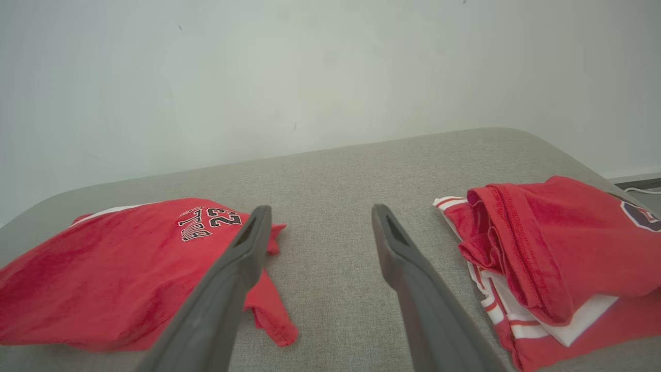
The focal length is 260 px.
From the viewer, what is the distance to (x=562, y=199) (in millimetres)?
212

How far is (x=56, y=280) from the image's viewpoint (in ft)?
0.734

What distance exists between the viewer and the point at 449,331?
0.198 feet

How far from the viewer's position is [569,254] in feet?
0.583

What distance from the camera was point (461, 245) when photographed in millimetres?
212

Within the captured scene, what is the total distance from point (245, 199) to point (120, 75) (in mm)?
468

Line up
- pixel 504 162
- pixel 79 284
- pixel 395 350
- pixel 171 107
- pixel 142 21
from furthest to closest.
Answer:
pixel 171 107, pixel 142 21, pixel 504 162, pixel 79 284, pixel 395 350

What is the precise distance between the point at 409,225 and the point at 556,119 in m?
0.561

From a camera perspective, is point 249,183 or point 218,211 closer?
point 218,211

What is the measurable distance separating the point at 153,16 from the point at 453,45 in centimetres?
59.4

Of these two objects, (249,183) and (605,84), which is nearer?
(249,183)

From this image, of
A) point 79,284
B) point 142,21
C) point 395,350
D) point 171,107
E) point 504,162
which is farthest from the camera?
point 171,107

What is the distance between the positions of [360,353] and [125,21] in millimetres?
690

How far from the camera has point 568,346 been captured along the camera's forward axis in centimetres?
15.8

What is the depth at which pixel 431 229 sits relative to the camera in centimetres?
26.2

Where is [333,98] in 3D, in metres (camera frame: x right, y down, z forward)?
(0.010, -0.190, 0.561)

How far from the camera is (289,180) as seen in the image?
38.2cm

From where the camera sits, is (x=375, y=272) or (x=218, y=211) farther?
(x=218, y=211)

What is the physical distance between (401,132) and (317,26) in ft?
0.943

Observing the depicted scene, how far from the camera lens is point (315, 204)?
0.320 meters

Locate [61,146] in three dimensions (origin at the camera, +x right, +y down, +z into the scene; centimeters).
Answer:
(-70.0, -9.8, 63.4)

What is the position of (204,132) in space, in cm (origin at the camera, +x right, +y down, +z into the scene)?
(-29.9, -12.5, 60.7)

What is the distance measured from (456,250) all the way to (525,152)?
0.247 meters
